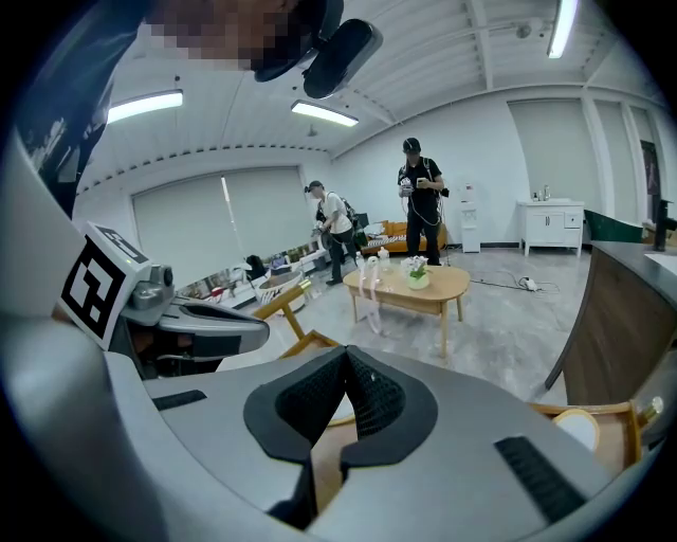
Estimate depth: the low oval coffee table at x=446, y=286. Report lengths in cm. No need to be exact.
The camera is 84 centimeters from the low oval coffee table at x=446, y=286.
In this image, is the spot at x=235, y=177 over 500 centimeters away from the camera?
no
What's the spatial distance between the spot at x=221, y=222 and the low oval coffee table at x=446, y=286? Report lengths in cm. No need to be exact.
344 centimeters
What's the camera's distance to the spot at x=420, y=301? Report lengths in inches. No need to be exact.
34 inches, roughly.
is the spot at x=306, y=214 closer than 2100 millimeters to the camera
no
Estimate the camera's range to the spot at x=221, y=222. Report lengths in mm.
I'd estimate 2460 millimeters.
